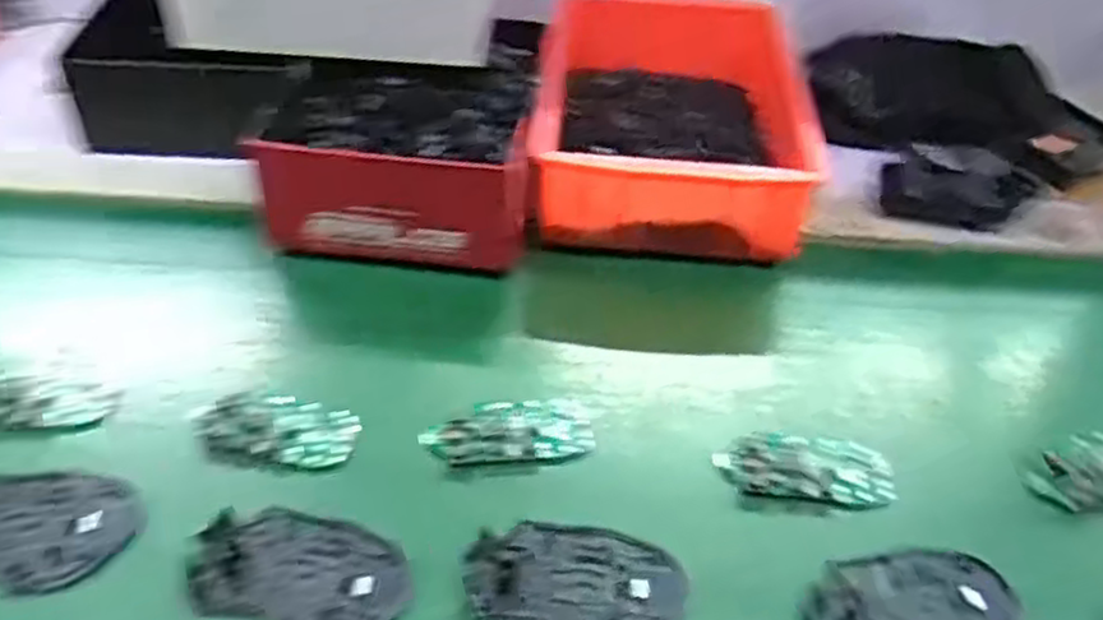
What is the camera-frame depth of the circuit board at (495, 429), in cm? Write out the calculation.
Edges: (417, 438), (592, 428)
Real size across the view ~ 10.9 cm
Apparent size = sqrt((592 - 417)**2 + (438 - 428)**2) = 175 px
Focal length ~ 920 px
Distance = focal length * real size / apparent size = 920 * 10.9 / 175 = 57.3 cm
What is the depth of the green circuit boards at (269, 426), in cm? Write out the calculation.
Edges: (195, 422), (358, 437)
Real size across the view ~ 10.0 cm
Apparent size = sqrt((358 - 195)**2 + (437 - 422)**2) = 164 px
Distance = focal length * real size / apparent size = 920 * 10.0 / 164 = 56.1 cm
